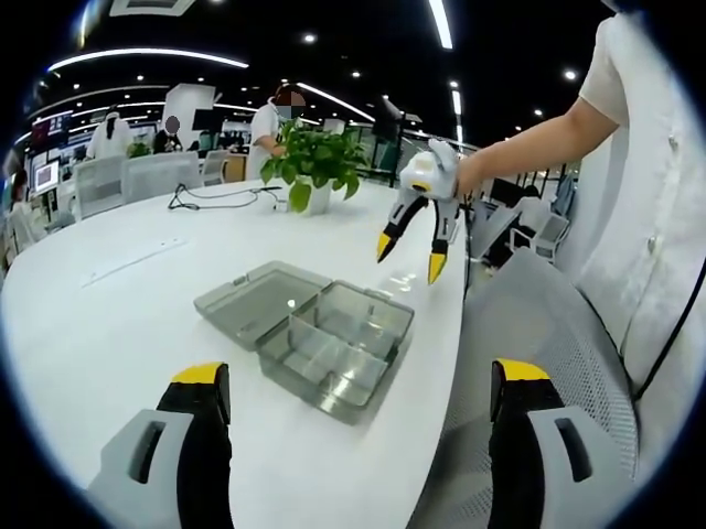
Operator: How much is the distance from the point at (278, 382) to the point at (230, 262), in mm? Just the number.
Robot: 271
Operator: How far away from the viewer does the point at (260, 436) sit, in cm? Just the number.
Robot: 14.5
